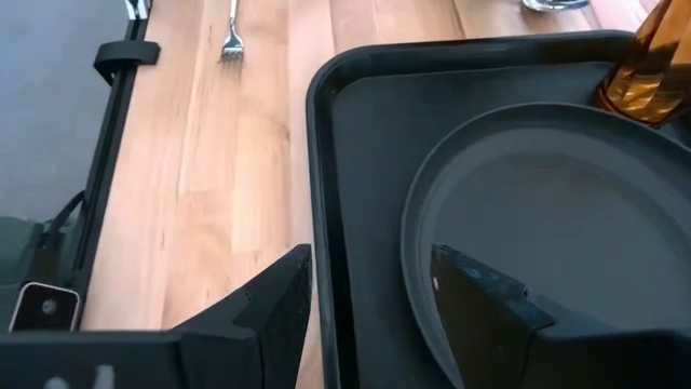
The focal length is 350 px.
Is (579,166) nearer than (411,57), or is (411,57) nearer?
(579,166)

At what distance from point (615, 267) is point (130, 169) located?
399 mm

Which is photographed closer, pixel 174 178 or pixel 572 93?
pixel 174 178

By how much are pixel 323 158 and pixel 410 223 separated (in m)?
0.096

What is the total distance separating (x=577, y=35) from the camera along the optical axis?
34.1cm

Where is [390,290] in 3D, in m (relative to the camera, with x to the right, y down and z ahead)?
(0.035, 0.068, 0.255)

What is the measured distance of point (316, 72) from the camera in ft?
1.047

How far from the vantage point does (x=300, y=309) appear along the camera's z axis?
8.7 cm

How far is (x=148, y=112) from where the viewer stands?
1.078 feet

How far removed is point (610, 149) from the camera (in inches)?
11.44

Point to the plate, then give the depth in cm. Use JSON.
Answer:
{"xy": [561, 217], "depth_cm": 27.5}

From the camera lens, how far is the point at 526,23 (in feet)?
1.244

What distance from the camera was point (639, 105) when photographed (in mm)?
308

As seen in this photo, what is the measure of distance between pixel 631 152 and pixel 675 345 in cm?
33.1

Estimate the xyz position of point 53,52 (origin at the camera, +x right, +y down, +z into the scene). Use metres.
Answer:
(-1.287, -0.642, 1.541)

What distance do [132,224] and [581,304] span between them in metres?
0.346

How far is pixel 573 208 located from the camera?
0.278 metres

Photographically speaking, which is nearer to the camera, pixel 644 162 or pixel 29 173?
pixel 644 162
